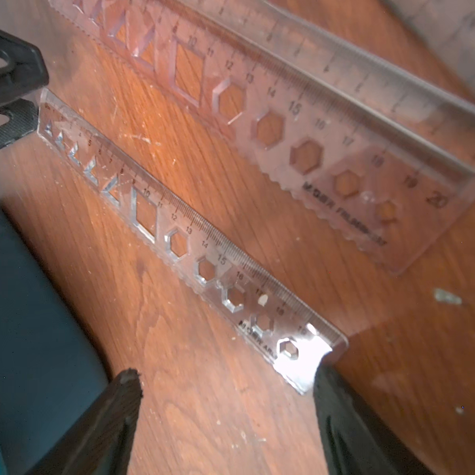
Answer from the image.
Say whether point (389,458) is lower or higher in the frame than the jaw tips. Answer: lower
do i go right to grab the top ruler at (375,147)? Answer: yes
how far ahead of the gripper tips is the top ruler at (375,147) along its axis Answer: ~16 millimetres
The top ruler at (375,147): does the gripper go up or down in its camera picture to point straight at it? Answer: up
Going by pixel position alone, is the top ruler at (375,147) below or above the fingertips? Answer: above
